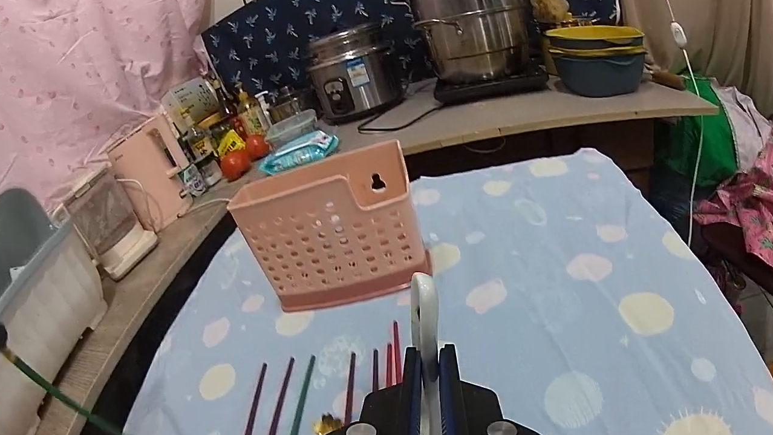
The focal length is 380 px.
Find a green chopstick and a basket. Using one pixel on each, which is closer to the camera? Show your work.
Green chopstick: pixel (298, 418), depth ≈ 30.3 cm
Basket: pixel (331, 229), depth ≈ 36.1 cm
Compare the depths: 30.3 < 36.1
Answer: green chopstick
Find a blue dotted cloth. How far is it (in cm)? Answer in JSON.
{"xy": [577, 306], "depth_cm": 32.8}
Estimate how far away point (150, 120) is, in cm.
61.6
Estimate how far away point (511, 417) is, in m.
0.263
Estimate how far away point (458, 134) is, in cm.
69.1
